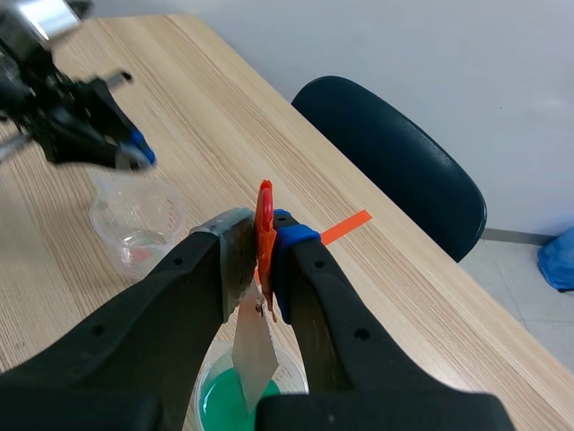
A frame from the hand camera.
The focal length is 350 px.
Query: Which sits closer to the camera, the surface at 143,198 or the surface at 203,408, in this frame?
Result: The surface at 203,408, by the look of it.
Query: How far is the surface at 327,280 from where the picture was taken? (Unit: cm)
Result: Roughly 8.1 cm from the viewpoint.
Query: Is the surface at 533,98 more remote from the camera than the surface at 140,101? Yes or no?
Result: Yes
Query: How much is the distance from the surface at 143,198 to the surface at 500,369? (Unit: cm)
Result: Around 49.6 cm.
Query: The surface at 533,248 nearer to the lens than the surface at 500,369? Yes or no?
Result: No
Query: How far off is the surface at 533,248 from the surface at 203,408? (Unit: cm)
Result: Straight line: 193.8 cm.
